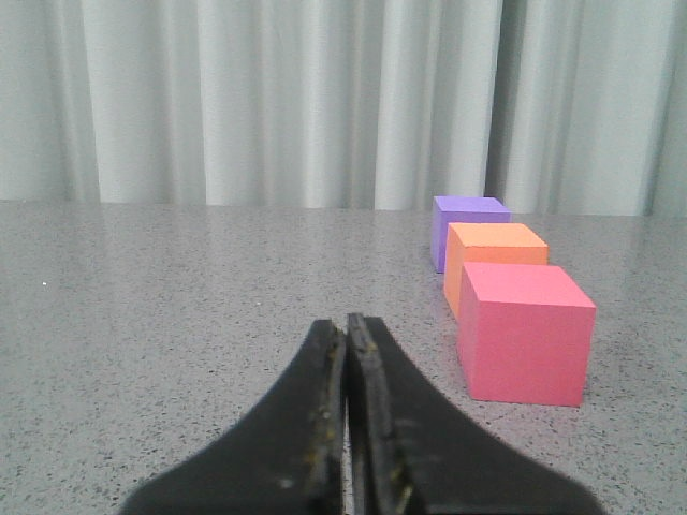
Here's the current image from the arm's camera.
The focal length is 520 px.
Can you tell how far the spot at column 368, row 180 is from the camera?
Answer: 0.736 metres
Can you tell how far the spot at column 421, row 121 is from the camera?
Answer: 0.707 metres
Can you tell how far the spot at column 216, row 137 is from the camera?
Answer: 0.698 metres
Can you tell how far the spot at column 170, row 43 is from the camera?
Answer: 0.698 metres
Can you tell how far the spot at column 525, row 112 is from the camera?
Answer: 0.683 metres
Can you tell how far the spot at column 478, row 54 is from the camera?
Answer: 0.664 metres
